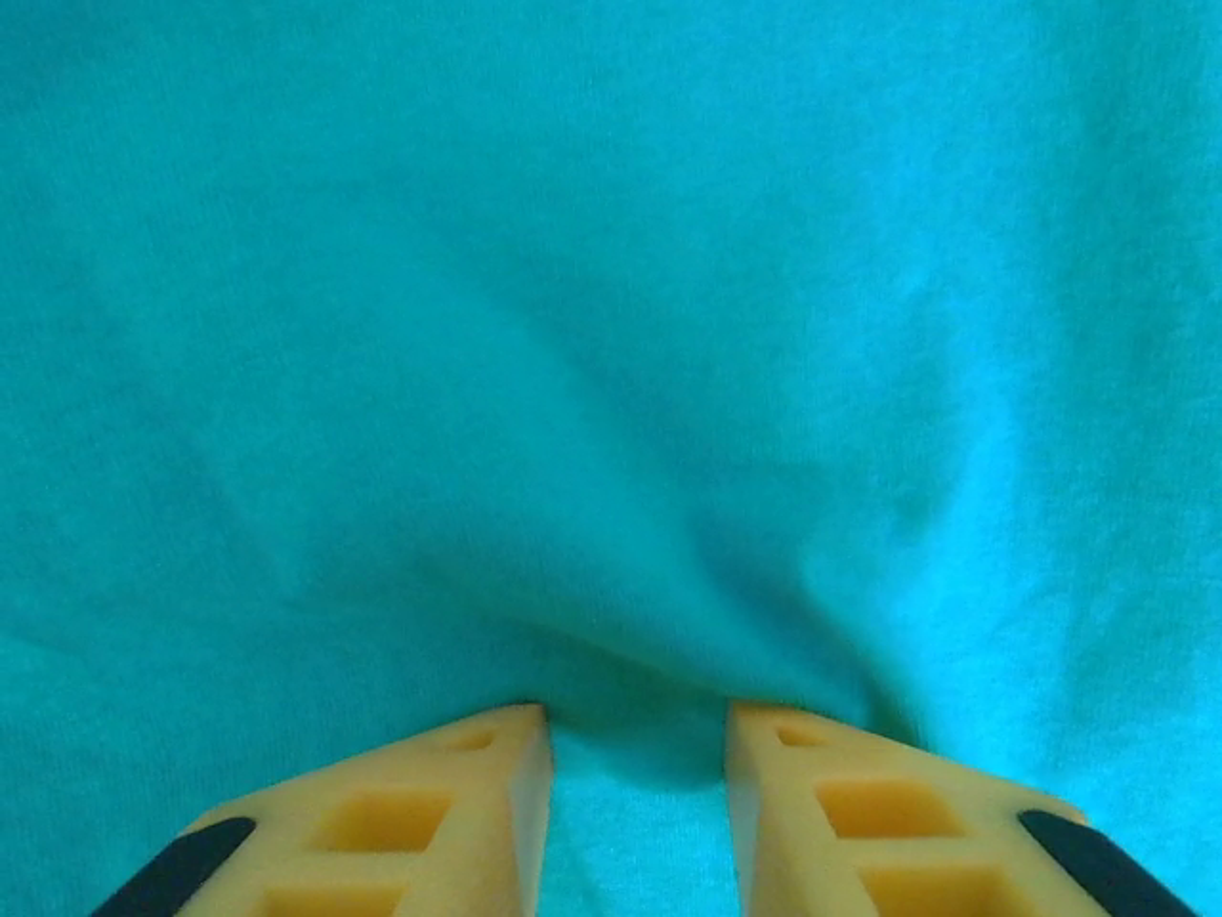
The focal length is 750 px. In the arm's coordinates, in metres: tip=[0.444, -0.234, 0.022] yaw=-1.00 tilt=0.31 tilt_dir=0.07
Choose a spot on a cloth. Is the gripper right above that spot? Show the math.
Cloth: at (621, 363)
Where the gripper would land: (630, 741)
Error right in the picture ~ -0.001 m
Error up in the picture ~ 0.047 m
Picture right, in the arm's axes = (cos(yaw), sin(yaw)) = (cos(-1.00), sin(-1.00)) = (0.540, -0.841)
Picture up, in the arm's axes = (-sin(yaw), cos(yaw)) = (0.841, 0.540)
Move = error right * picture right + error up * picture up = -0.001 * (0.540, -0.841) + 0.047 * (0.841, 0.540) = (0.039, 0.026) m
Goal = tip + move = (0.444, -0.234) + (0.039, 0.026) = (0.483, -0.208) m
Length of the move = sqrt(0.039**2 + 0.026**2) = 0.047 m
Lined up (within 0.02 m)? 0.047 >= 0.02, so no
